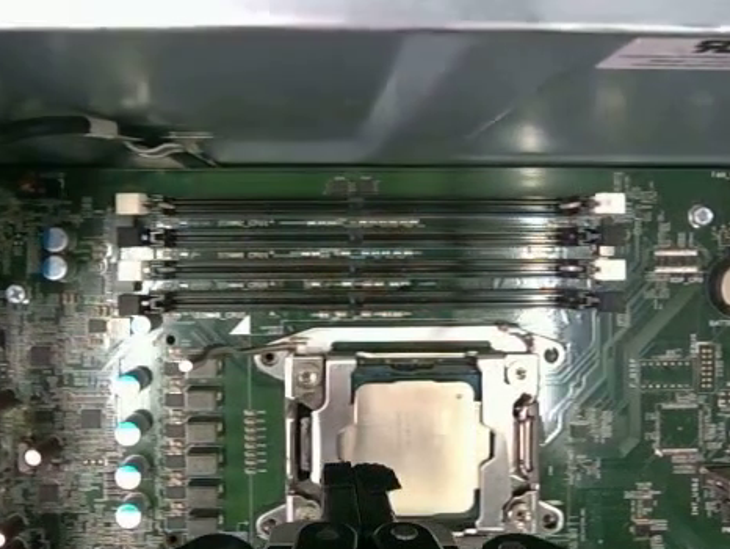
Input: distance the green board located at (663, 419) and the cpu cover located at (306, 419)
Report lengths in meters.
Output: About 0.122 m apart.
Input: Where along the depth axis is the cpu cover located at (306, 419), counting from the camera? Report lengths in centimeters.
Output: The cpu cover located at (306, 419) sits about 20.2 cm away.
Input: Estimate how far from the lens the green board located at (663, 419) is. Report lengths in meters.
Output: Somewhere near 0.221 m.
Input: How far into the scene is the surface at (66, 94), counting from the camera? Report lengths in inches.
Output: Close to 4.9 in.
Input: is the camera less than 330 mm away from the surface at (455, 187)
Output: Yep
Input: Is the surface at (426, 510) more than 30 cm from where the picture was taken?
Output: Nope
